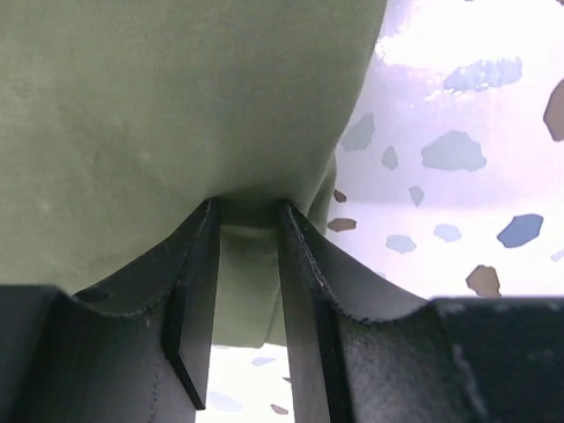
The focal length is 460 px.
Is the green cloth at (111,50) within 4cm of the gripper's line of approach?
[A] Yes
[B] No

[B] No

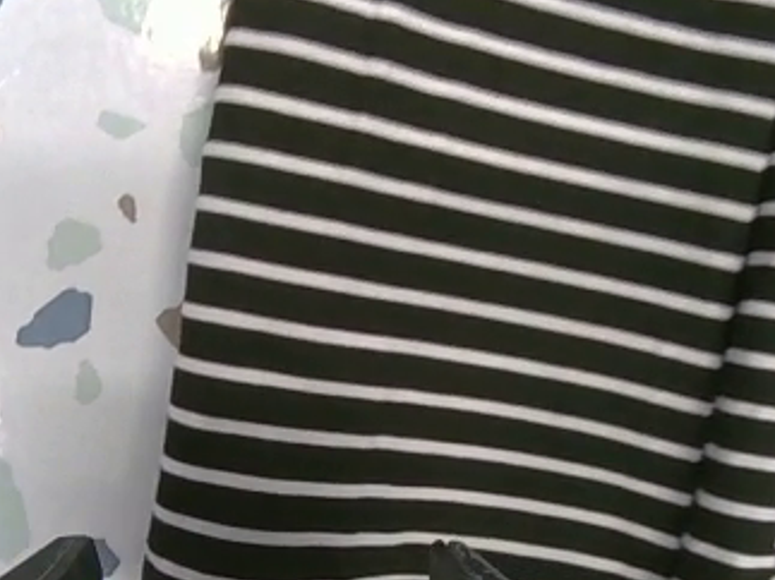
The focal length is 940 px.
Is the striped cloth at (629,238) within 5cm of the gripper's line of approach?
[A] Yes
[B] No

[B] No

